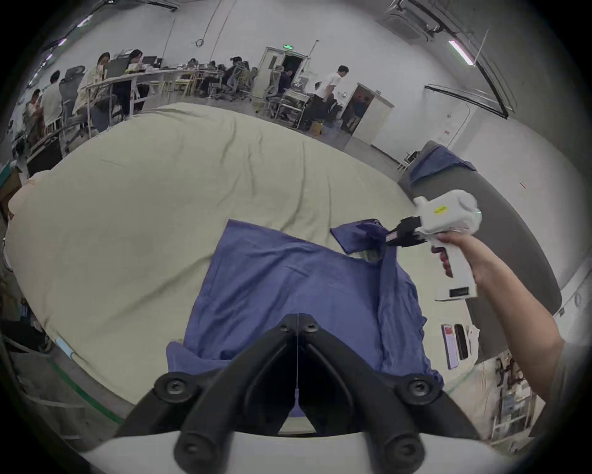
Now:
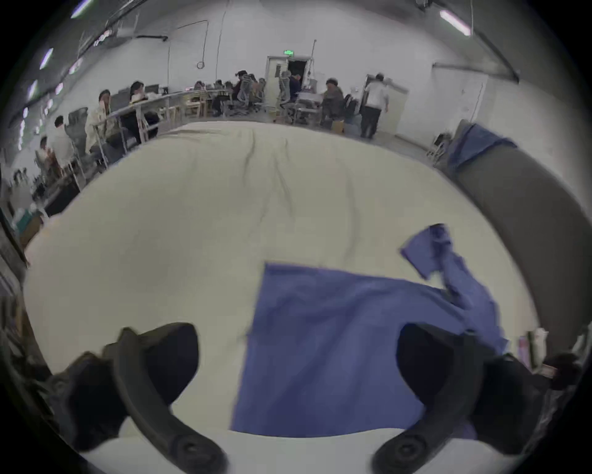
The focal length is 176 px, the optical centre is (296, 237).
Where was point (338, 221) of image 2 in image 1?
[285, 202]
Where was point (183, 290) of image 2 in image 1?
[169, 230]
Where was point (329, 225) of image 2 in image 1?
[278, 203]
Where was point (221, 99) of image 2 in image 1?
[210, 81]
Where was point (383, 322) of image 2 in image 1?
[305, 269]
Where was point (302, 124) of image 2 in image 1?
[282, 120]
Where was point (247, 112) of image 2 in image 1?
[233, 98]
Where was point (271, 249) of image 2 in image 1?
[234, 212]
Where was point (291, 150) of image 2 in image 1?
[263, 144]
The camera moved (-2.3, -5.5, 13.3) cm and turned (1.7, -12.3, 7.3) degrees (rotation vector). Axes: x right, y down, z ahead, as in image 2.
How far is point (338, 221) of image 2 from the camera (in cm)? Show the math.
Same point in image 1: (285, 202)
Lens distortion: small
With the camera's turn undone = (285, 202) rotated by (-1.7, 12.3, -7.3) degrees = (319, 206)
Parallax in x = 319 - 338 = -19 px
Pixels from centre = 319 - 296 = 23 px
Depth = (focal length * move right - pixels from centre * move ahead) / parallax = (176 * (-2.3) - 23 * 13.3) / (-19) = (-404.8 - 305.9) / (-19) = -710.7 / (-19) = 37.4 cm
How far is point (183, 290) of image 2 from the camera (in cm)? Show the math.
Same point in image 1: (169, 230)
Lens distortion: too large to triangulate
Depth by eye: about 21.8 cm
